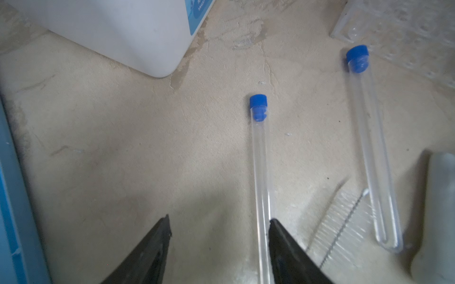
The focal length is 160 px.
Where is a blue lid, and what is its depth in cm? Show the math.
Pixel: (357, 54)
Endpoints: (354, 47), (362, 71)
Size in pixels = √((362 − 354)² + (71 − 47)²) = 25 px
Actual size ≈ 2.3 cm
Depth = focal length × actual size / size in pixels = 160 × 2.3 / 25 = 14.7 cm
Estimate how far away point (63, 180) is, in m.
0.147
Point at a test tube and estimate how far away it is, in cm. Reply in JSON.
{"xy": [389, 237], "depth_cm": 12.4}
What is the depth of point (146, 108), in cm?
15.9
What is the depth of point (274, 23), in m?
0.173
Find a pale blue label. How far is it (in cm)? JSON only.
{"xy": [193, 13], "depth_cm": 14.2}
